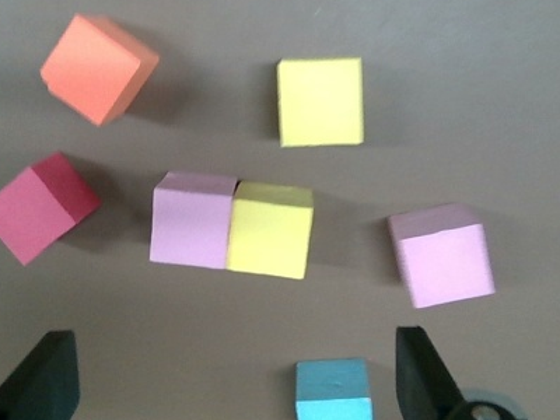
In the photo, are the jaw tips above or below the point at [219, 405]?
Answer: Above
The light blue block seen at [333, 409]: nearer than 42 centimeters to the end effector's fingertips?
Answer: Yes
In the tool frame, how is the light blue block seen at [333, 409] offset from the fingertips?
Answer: Right: 6.2 centimeters, down: 19.2 centimeters and forward: 25.3 centimeters
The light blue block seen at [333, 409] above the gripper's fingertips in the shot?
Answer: No
